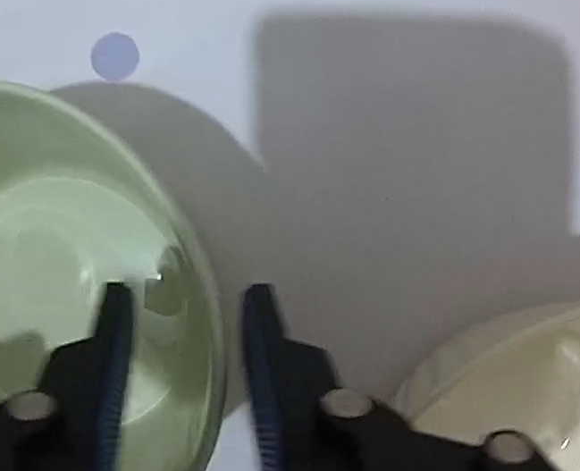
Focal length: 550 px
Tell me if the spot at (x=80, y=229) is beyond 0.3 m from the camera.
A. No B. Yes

A.

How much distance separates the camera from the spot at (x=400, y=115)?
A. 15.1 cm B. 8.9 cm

A.

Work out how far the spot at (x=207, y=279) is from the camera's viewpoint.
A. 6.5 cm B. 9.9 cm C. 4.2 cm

B.

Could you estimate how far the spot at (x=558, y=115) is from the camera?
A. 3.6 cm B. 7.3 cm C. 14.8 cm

C.

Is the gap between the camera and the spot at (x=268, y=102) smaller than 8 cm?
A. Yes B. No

B.

